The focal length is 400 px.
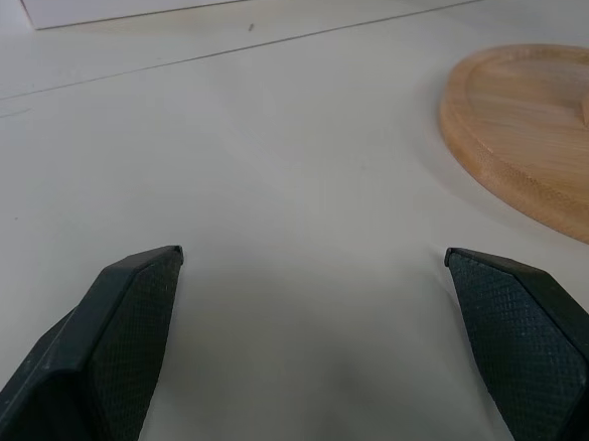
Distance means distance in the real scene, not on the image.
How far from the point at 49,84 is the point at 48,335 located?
0.542ft

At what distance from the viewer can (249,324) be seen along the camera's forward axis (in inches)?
3.86

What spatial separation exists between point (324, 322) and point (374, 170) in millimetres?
69

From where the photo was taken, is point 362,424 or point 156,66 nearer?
point 362,424

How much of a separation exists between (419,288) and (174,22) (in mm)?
215

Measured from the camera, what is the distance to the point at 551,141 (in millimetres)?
143

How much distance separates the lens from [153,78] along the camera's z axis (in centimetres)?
18.9

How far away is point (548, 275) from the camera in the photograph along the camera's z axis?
7.5cm

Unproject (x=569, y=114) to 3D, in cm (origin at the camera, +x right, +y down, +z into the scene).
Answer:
(10.8, -4.2, 15.8)

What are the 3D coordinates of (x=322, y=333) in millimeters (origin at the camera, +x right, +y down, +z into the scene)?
(7, 28, 97)

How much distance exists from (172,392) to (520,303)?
0.073 metres

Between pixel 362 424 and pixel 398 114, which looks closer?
pixel 362 424

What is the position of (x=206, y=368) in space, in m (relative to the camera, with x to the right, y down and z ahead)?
(-0.020, 0.034, 0.090)

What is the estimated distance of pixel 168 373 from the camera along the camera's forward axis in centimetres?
8.9

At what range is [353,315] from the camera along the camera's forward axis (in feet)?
0.331

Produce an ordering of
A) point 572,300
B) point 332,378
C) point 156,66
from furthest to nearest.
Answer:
point 156,66
point 332,378
point 572,300

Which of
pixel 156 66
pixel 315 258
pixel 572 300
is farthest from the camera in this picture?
pixel 156 66

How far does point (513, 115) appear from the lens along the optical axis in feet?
0.509

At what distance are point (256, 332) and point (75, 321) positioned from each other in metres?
0.045

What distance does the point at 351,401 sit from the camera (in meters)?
0.087

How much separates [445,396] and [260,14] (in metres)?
0.234

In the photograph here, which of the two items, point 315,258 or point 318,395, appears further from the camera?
point 315,258

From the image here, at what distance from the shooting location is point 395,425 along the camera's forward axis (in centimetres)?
8.4
